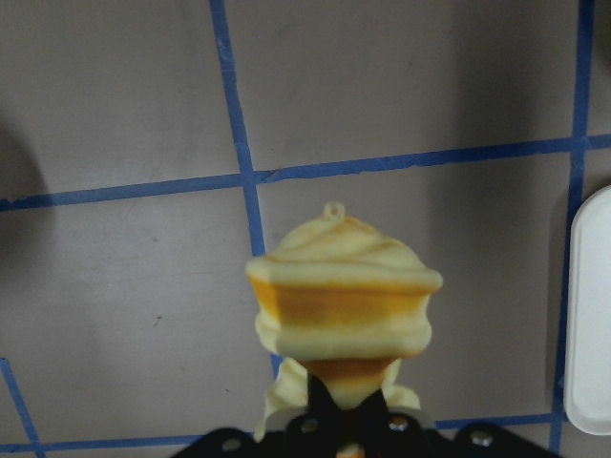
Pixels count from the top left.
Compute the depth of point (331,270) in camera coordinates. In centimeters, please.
12.0 cm.
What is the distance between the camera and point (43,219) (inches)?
13.6 in.
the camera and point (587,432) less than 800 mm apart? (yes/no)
Yes.
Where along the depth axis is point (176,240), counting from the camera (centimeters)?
34.6 cm.
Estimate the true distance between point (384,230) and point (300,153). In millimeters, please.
86 mm.
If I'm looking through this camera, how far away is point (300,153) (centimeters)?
32.0 cm.
